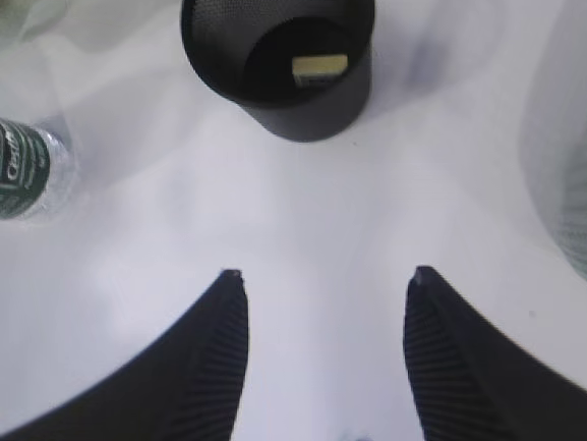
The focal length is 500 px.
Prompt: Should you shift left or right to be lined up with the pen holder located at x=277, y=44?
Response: Hmm, left.

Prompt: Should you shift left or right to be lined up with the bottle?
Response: Hmm, left.

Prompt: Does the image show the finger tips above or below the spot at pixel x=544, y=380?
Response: The finger tips appear above the spot at pixel x=544, y=380 in the image.

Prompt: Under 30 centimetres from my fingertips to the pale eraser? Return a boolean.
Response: true

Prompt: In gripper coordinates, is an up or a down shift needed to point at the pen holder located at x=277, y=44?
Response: Move up.

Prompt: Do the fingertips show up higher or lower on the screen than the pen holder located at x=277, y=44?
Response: In the photo, the fingertips appear lower than the pen holder located at x=277, y=44.

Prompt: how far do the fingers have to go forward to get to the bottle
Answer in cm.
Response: 15.5 centimetres more.

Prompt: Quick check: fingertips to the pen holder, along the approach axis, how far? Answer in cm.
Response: That'd be 21.3 centimetres.

